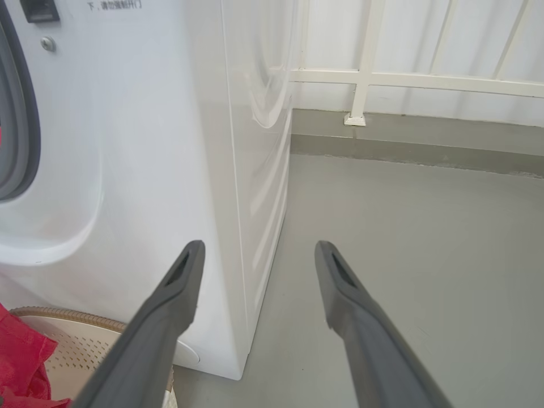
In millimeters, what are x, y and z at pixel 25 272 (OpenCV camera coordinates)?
(-287, 81, 294)

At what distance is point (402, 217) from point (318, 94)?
0.54m

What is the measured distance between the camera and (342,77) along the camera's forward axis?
88.6 centimetres

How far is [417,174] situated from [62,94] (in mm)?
877

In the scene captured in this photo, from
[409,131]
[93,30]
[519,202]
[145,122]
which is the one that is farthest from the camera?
[409,131]

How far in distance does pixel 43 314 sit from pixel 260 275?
291 millimetres

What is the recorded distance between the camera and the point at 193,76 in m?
0.13

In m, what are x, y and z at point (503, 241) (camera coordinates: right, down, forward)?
(0.510, 0.082, 0.635)

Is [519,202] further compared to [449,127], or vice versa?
[449,127]

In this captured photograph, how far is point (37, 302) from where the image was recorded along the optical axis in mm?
346

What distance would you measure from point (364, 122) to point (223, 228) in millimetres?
889

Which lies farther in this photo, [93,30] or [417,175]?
[417,175]

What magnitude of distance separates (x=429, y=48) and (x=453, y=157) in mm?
347

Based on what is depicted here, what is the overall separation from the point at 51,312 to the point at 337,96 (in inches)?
38.55

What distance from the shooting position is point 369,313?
7.2 centimetres

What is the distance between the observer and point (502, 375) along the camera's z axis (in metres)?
0.41

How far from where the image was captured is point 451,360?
429 millimetres

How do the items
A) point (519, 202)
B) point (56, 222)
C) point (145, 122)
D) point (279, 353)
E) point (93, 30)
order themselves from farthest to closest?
point (519, 202), point (279, 353), point (56, 222), point (145, 122), point (93, 30)

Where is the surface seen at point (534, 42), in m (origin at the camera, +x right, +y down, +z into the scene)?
(0.767, -0.474, 0.818)

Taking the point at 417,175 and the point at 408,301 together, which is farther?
the point at 417,175

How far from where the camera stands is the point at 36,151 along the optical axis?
0.20 meters

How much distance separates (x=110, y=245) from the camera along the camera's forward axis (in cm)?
22.5

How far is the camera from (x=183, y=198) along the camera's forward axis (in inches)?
6.89
